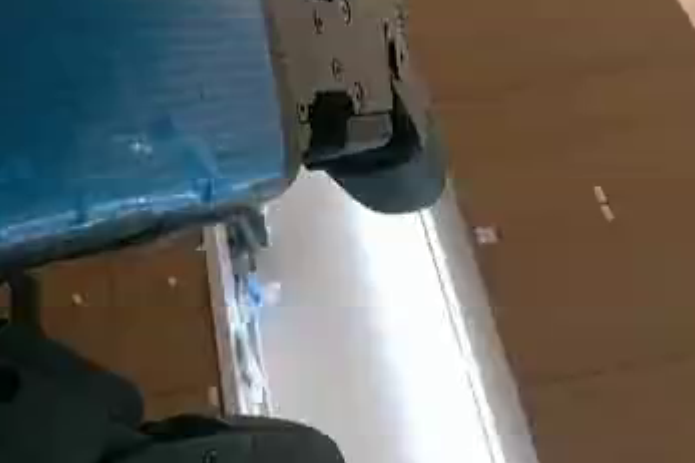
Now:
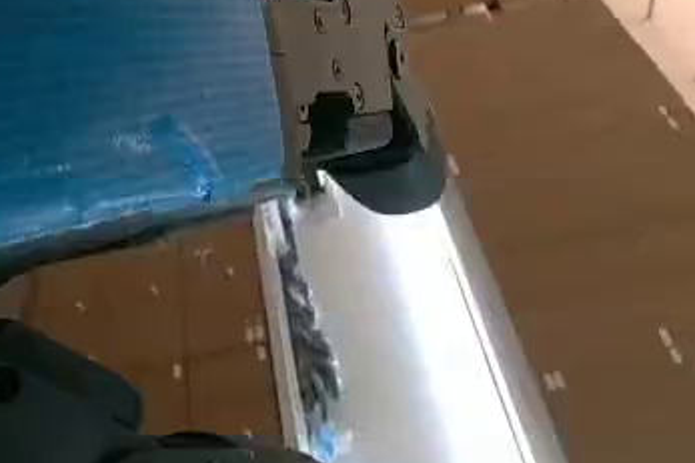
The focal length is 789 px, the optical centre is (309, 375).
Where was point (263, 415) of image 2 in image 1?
[188, 264]
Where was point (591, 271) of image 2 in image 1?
[532, 122]
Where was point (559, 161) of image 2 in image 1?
[507, 0]
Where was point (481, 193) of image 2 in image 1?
[428, 38]
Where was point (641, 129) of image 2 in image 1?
out of view
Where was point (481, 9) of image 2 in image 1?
out of view
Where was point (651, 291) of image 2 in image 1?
[590, 146]
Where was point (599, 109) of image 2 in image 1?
out of view
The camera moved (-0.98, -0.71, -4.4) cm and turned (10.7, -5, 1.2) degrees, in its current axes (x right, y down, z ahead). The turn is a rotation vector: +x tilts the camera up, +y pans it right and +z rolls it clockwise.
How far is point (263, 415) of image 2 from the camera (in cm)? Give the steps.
In image 1: (188, 264)
Lens distortion: small
Corrected for the turn = (188, 264) rotated by (-10.7, 5, -1.2) degrees = (258, 414)
Shift in x = 258 - 263 = -5 px, too small to triangulate
Depth ≈ 212.3 cm
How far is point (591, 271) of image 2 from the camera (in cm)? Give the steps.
In image 1: (532, 122)
Lens distortion: small
Corrected for the turn = (532, 122) rotated by (-10.7, 5, -1.2) degrees = (594, 267)
Shift in y = 267 - 271 = -4 px, too small to triangulate
Depth ≈ 222.8 cm
